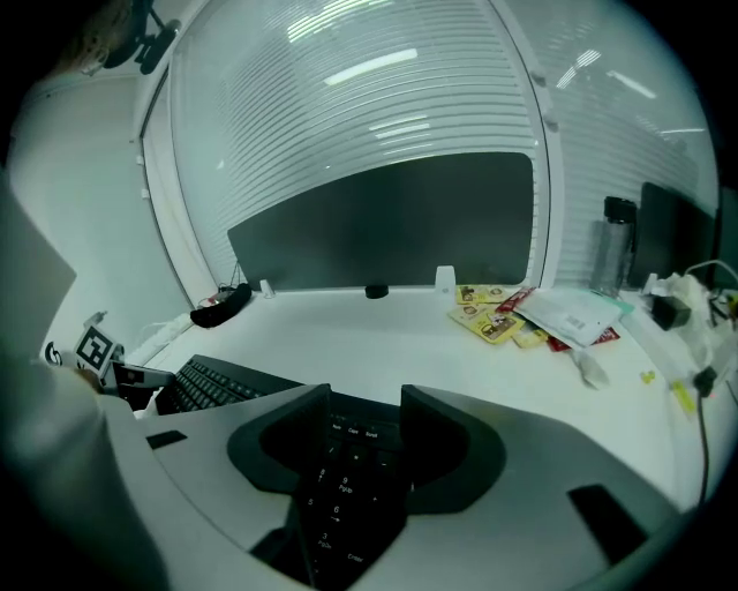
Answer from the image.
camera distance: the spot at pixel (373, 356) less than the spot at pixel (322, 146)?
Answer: Yes.
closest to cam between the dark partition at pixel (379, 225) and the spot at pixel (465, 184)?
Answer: spot at pixel (465, 184)
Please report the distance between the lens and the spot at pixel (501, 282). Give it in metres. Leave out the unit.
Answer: 0.30
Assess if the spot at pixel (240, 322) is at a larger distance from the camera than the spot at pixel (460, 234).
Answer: Yes.
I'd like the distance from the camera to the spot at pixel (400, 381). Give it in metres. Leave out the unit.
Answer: 0.19
